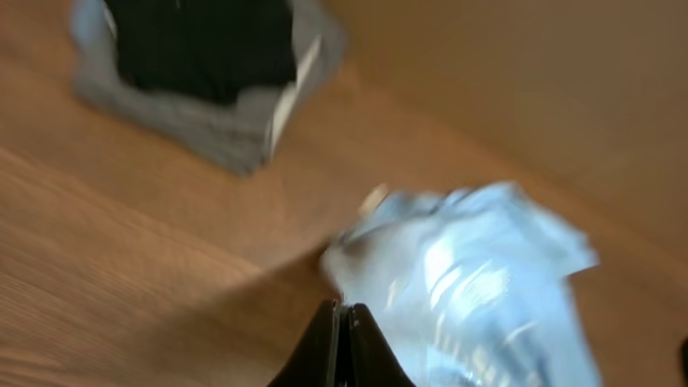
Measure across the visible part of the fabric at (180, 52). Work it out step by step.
Actual size ≈ 19.1 cm
Opposite edges: (117, 52), (292, 52)
Apparent size = 292 - 117 = 175 px
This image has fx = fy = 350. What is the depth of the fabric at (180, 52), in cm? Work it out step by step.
Distance from the camera = focal length · actual size / apparent size = 350 · 19.1 / 175 = 38.2 cm
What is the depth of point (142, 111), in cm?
40.9
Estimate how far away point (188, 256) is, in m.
0.406
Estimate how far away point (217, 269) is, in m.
0.412
